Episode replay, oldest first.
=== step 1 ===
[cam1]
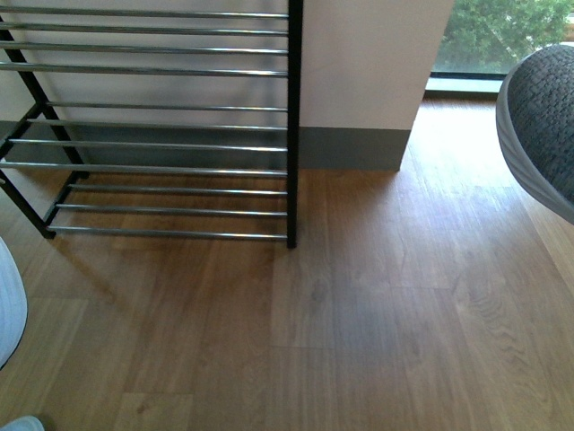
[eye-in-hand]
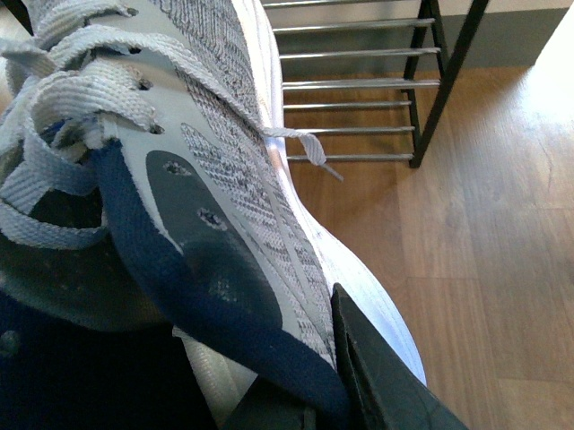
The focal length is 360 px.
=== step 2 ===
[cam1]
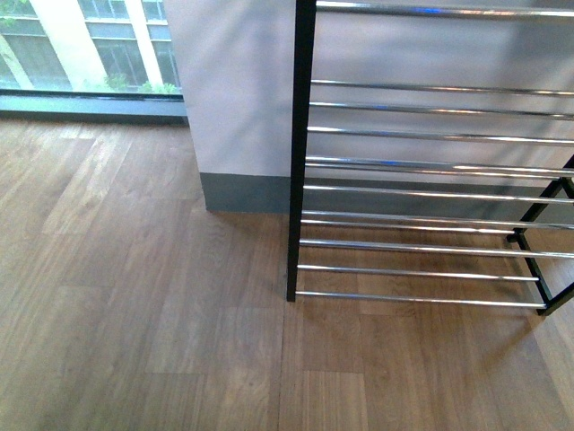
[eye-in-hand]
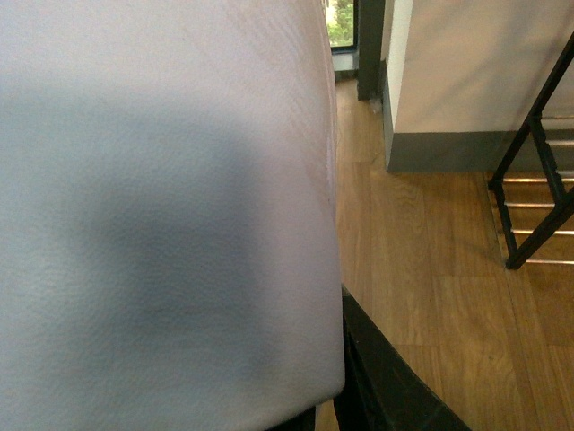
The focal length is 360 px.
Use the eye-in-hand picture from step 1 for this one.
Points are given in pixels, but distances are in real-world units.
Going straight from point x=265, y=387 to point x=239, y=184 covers 4.4cm.
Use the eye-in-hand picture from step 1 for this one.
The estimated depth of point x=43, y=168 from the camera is 7.3cm.
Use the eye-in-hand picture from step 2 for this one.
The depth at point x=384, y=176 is 77.3cm.
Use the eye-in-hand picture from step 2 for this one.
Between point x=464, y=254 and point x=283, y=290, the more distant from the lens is point x=464, y=254.
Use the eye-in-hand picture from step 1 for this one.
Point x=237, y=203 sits 7.8cm from the camera.
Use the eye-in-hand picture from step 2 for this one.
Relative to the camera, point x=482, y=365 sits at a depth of 56.2cm.
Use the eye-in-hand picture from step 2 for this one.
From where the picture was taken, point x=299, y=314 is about 6.8cm away.
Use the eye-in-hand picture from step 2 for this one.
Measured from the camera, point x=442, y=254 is 66.1cm away.
